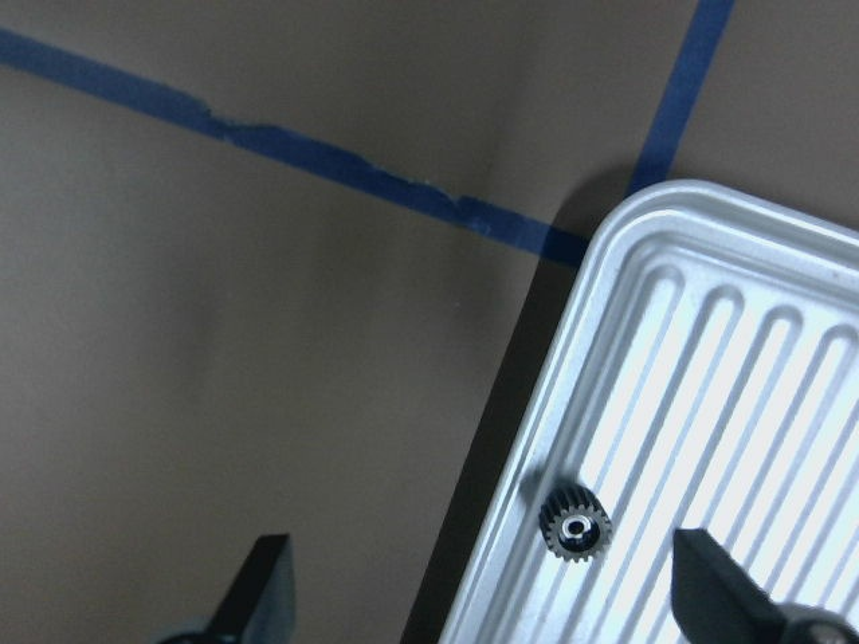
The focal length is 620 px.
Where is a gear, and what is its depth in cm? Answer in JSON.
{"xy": [573, 519], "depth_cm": 19.9}
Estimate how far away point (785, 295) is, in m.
0.194
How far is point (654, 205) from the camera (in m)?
0.184
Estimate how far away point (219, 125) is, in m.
0.187
